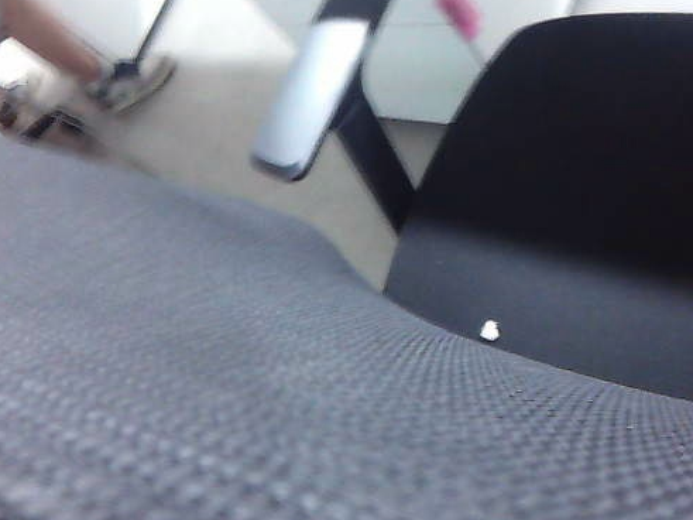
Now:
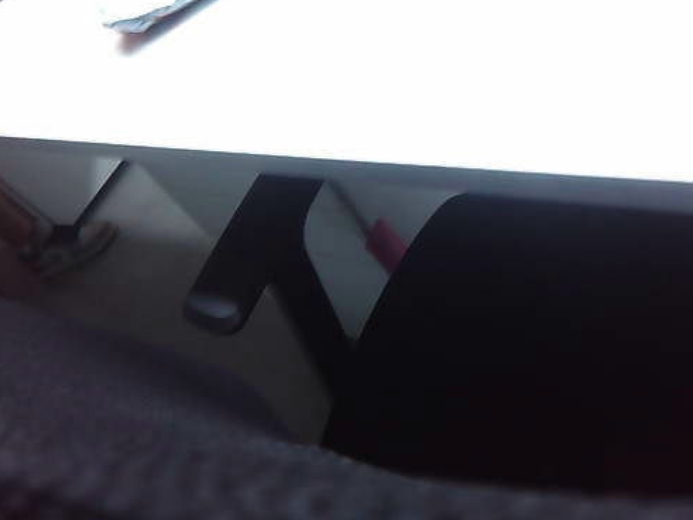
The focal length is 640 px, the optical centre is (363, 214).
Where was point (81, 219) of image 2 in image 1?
[140, 52]
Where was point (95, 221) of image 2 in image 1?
[153, 53]
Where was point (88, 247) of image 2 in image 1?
[150, 81]
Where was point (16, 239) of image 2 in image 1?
[84, 75]
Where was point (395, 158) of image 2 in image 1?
out of view
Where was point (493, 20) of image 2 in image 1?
out of view
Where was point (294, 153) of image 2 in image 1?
out of view
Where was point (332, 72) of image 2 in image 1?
out of view
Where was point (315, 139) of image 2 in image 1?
out of view
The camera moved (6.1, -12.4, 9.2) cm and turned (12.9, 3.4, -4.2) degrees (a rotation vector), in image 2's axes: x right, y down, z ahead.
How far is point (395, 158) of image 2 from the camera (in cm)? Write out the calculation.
In image 1: out of view, so can't triangulate
Estimated depth ≈ 40.5 cm
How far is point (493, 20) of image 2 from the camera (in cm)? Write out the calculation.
In image 1: out of view, so can't triangulate
Estimated depth ≈ 45.8 cm
